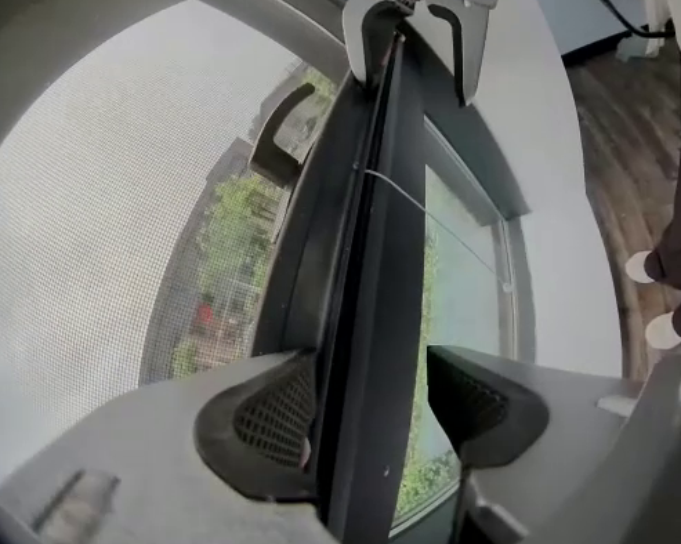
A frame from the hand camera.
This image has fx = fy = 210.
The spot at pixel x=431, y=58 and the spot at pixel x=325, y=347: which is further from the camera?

spot at pixel x=431, y=58

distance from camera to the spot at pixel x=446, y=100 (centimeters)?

37.2

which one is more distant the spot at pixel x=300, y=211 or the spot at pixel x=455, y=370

spot at pixel x=300, y=211

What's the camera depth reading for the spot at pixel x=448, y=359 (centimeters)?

7.1

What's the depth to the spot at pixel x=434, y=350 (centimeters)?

8.2

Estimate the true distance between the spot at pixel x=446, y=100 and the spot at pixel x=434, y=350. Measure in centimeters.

58.4

